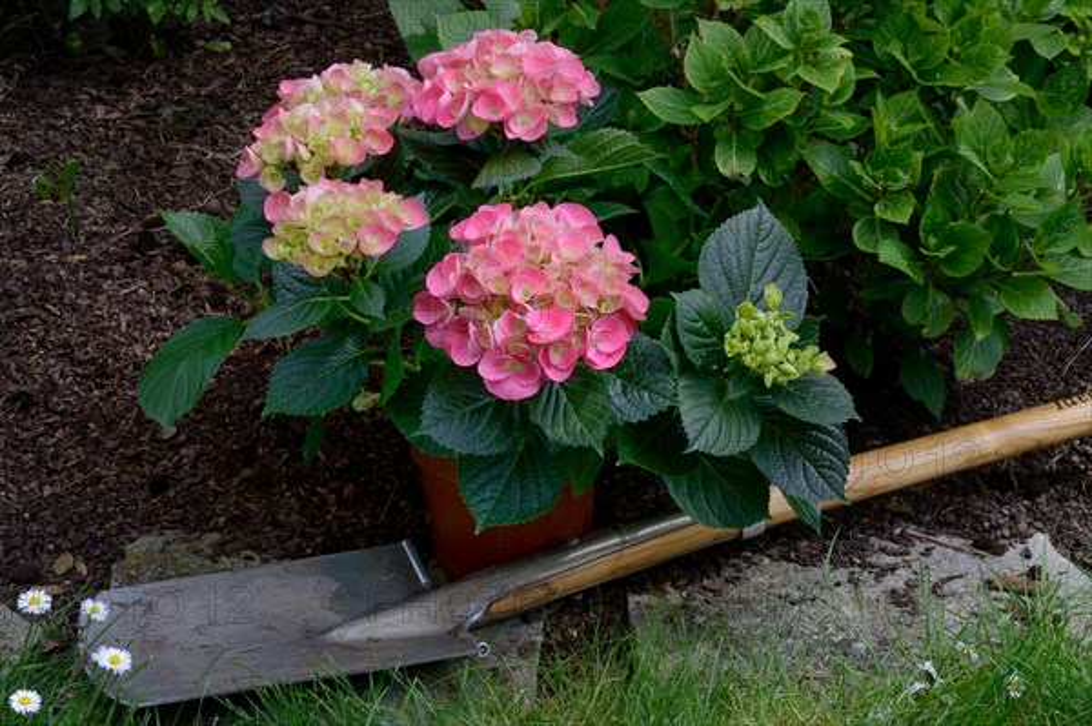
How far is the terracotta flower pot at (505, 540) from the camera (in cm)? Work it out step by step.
Opposite edges: (411, 455), (594, 495)
Physical size ≈ 35.2 cm
Size in pixels = √((594 - 411)² + (495 - 455)²) = 187 px
Focal length ≈ 1480 px
Depth = focal length × physical size / size in pixels = 1480 × 35.2 / 187 = 278.6 cm
